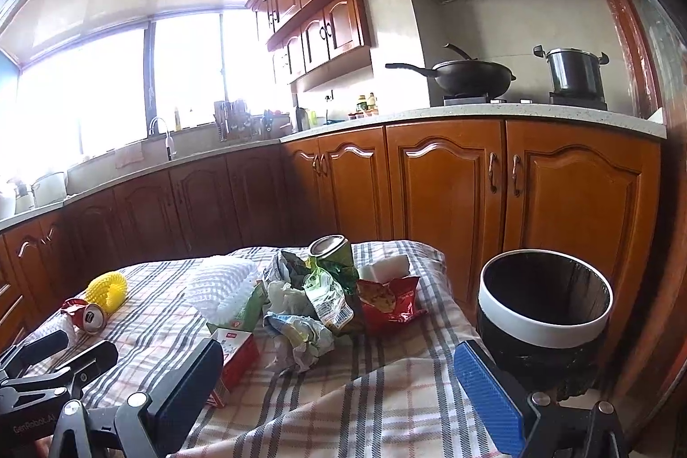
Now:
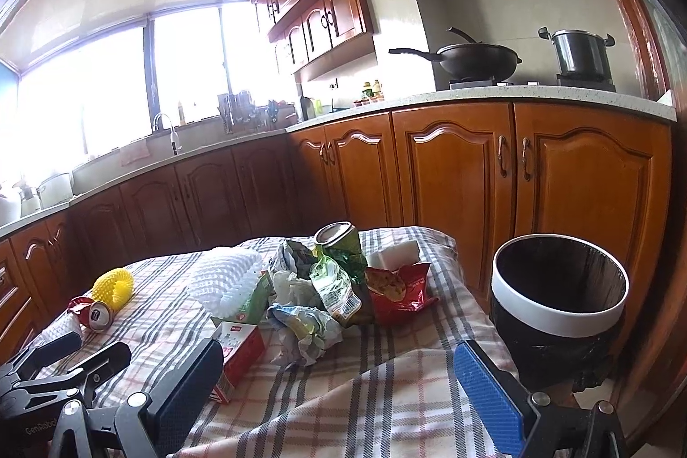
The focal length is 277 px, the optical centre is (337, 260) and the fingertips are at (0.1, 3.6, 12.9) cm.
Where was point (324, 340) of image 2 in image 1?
[318, 348]
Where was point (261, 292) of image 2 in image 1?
[256, 301]
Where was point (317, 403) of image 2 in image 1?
[310, 407]
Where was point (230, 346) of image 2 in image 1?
[226, 352]
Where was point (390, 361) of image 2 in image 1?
[381, 369]
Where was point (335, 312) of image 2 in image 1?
[328, 321]
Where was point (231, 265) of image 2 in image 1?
[228, 273]
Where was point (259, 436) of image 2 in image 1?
[255, 438]
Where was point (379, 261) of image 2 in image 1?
[371, 274]
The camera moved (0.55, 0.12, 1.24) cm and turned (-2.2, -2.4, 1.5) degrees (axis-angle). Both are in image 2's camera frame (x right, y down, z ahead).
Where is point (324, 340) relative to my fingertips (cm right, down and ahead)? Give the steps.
In image 1: (318, 348)
Lens distortion: small
Corrected for the turn = (318, 348) rotated by (2.2, 2.4, -1.5) degrees = (332, 337)
Shift in x = 332 - 324 = 8 px, too small to triangulate
Depth by eye ~ 22.8 cm
Right of the camera ~ -1.1 cm
Down from the camera ~ 6.8 cm
From the fingertips = (right, down, depth) - fingertips = (-1.1, 6.8, 22.8) - (0.1, 3.6, 12.9) = (-1.2, 3.2, 9.9) cm
Between the fingers? no
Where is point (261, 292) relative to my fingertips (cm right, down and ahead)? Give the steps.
In image 1: (256, 301)
Lens distortion: small
Corrected for the turn = (256, 301) rotated by (2.2, 2.4, -1.5) degrees = (270, 292)
Shift in x = 270 - 261 = 9 px, too small to triangulate
Depth by eye ~ 31.2 cm
Right of the camera ~ -8.8 cm
Down from the camera ~ 3.7 cm
From the fingertips = (right, down, depth) - fingertips = (-8.8, 3.7, 31.2) - (0.1, 3.6, 12.9) = (-8.9, 0.1, 18.3) cm
Between the fingers? no
